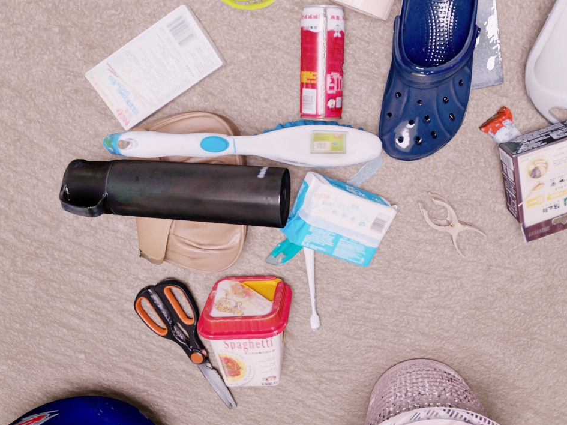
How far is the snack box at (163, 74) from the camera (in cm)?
69.4
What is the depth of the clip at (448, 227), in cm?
73.5
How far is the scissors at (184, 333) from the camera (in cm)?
81.1
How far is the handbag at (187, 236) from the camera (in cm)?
70.0
